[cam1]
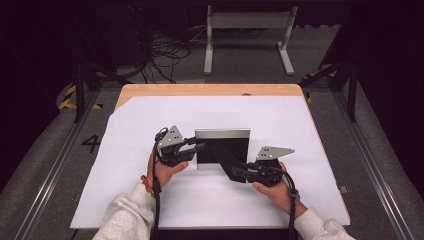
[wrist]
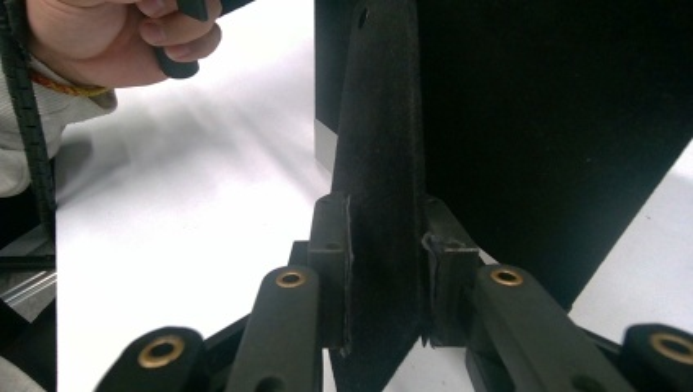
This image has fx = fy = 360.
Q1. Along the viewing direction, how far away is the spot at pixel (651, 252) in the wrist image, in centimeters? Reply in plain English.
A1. Approximately 14.2 cm.

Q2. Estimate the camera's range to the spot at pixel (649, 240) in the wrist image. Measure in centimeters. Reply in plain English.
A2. Depth: 14.5 cm.

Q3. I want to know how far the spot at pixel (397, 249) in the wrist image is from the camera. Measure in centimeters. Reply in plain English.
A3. Estimated at 8.3 cm.

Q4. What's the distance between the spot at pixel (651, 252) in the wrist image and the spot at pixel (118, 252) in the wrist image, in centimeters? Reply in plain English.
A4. Roughly 26.9 cm in a straight line.

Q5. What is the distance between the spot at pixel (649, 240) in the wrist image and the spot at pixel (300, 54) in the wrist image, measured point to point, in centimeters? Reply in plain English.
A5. Roughly 29.0 cm.

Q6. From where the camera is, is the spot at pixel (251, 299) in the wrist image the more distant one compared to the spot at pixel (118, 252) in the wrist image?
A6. no

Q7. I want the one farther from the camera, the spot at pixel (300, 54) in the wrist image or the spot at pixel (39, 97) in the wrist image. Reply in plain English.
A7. Farther: the spot at pixel (300, 54) in the wrist image

